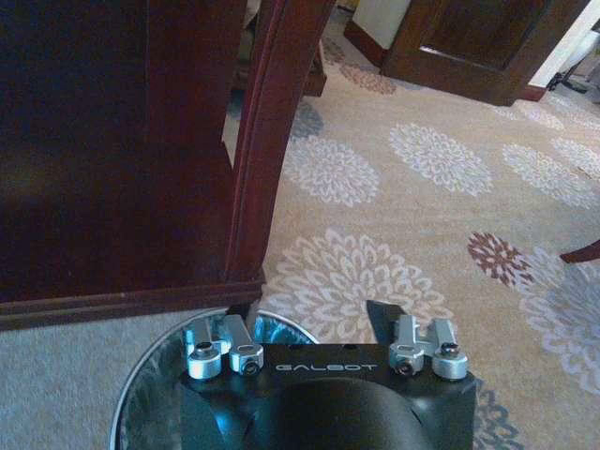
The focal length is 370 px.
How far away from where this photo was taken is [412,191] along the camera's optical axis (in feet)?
3.849

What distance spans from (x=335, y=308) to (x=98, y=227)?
0.483 metres

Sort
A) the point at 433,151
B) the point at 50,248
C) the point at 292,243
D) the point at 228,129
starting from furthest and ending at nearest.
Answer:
the point at 433,151 → the point at 228,129 → the point at 292,243 → the point at 50,248

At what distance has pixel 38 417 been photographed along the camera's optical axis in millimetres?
497

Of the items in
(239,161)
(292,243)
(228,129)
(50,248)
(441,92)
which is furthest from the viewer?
(441,92)

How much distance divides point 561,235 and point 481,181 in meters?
0.319

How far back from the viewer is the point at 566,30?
1.838 metres

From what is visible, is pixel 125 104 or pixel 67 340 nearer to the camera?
pixel 67 340

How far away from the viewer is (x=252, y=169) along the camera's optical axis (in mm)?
529

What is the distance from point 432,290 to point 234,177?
1.936 ft

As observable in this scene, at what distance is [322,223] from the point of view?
943mm

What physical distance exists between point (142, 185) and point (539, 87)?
253.3cm

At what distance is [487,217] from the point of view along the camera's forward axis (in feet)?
3.929

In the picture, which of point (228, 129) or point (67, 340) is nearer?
point (67, 340)

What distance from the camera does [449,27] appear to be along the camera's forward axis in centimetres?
174.1

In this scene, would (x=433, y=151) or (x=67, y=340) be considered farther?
(x=433, y=151)

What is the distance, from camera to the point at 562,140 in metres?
2.000

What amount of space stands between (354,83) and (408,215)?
867mm

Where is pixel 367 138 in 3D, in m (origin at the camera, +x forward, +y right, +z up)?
(1.344, 0.263, 0.326)

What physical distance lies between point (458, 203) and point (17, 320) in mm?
1180

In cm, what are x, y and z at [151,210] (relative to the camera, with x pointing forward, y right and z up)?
(72.2, -28.5, 3.3)

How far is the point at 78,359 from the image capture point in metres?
0.559

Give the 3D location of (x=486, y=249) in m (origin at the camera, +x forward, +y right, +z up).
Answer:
(1.069, 0.556, -0.066)
